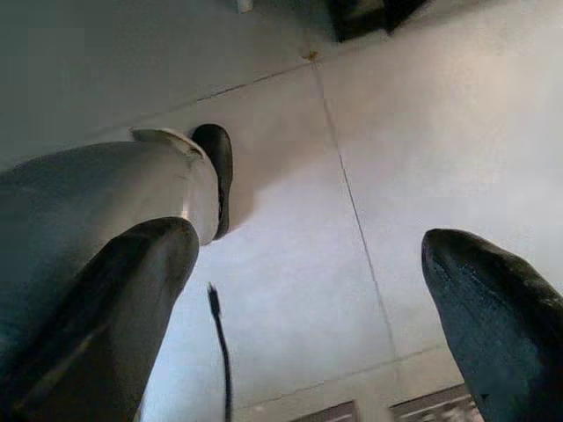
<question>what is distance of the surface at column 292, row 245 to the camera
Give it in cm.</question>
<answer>63.5 cm from the camera.</answer>
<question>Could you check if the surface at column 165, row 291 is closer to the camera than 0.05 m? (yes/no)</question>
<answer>no</answer>
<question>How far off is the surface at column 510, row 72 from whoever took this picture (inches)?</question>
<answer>Approximately 23.3 in.</answer>
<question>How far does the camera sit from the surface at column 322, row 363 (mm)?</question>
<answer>Estimated at 679 mm.</answer>
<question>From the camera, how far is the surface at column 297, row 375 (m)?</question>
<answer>That's 0.681 m.</answer>
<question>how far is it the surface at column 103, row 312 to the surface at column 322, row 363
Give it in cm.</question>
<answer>Close to 68.8 cm.</answer>
